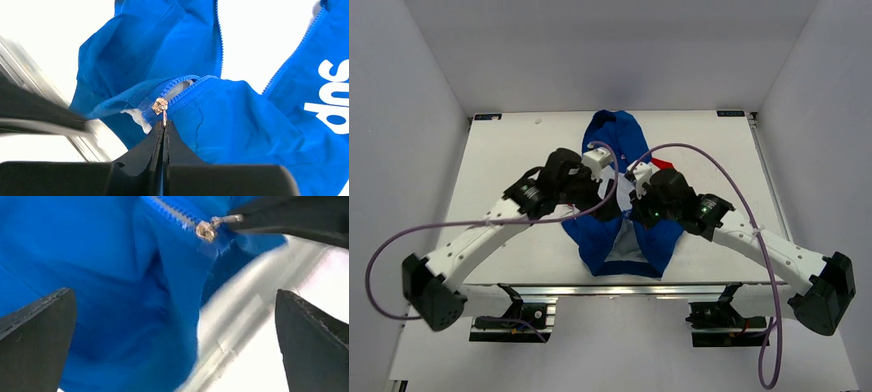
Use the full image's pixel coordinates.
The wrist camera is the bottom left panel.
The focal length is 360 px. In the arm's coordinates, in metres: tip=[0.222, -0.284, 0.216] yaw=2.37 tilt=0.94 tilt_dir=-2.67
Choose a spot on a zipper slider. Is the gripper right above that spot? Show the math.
Zipper slider: at (207, 227)
Spot straight below the gripper: (108, 276)
Error right in the image ≈ 0.032 m
Error up in the image ≈ 0.031 m
Image right, in the arm's axes = (cos(yaw), sin(yaw)) = (cos(2.37), sin(2.37)) = (-0.717, 0.697)
Image up, in the arm's axes = (-sin(yaw), cos(yaw)) = (-0.697, -0.717)
Move = error right · image right + error up · image up = 0.032 · (-0.717, 0.697) + 0.031 · (-0.697, -0.717) = (-0.045, 0.000) m
New position = tip + move = (0.222, -0.284) + (-0.045, 0.000) = (0.177, -0.284) m
Length of the move = √((-0.045)² + 0.000²) = 0.045 m
Lined up (within 0.02 m)? 0.045 ≥ 0.02, so no
